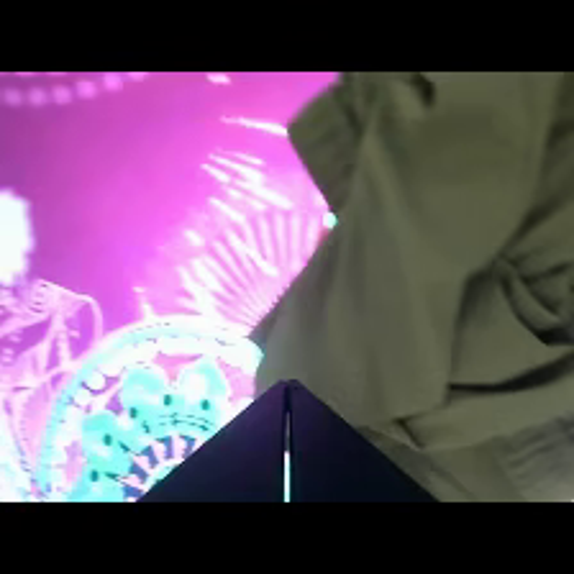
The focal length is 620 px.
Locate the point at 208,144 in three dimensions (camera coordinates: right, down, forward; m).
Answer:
(-0.051, -0.133, 0.535)

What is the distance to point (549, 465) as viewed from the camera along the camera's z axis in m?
0.445

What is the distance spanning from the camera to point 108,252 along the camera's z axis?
56.6cm

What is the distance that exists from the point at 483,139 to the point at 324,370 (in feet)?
0.643

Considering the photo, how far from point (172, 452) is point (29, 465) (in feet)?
0.509

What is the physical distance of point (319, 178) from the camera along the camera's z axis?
1.627 feet

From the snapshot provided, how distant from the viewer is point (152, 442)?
21.62 inches

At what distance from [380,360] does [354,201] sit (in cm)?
11.9

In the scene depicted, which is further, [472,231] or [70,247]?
[70,247]

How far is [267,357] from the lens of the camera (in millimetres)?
489

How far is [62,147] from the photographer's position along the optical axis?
58.0cm

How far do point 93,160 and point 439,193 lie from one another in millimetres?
321

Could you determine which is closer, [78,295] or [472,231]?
[472,231]

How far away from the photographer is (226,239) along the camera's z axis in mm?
530

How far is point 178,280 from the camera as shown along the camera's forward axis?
54.4 cm

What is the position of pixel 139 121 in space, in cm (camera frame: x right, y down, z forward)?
(-11.6, -15.9, 55.6)

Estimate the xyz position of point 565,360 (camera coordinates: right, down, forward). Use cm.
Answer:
(20.2, 4.3, 41.7)

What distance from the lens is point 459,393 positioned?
43.5 centimetres

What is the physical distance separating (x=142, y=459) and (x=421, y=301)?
29.6 centimetres

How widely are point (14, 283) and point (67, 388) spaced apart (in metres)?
0.117
